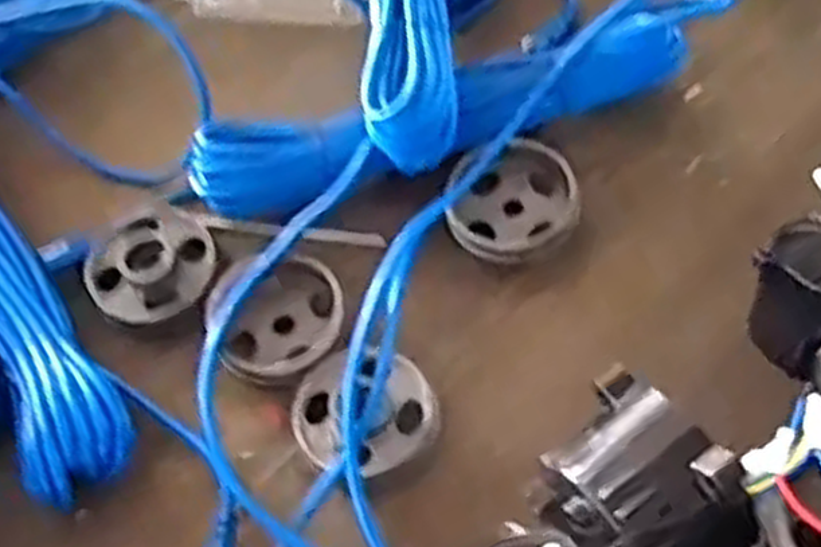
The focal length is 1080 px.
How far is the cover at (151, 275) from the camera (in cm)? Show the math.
Edge pixels: (82, 267), (218, 267)
True span ≈ 9.3 cm
Span in the image = 218 − 82 = 136 px
Distance = focal length × true span ÷ span in the image = 1080 × 9.3 ÷ 136 = 73.9 cm
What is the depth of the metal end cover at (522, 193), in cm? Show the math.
Edge pixels: (565, 157), (473, 257)
True span ≈ 9.4 cm
Span in the image = √((565 − 473)² + (257 − 157)²) = 136 px
Distance = focal length × true span ÷ span in the image = 1080 × 9.4 ÷ 136 = 74.6 cm
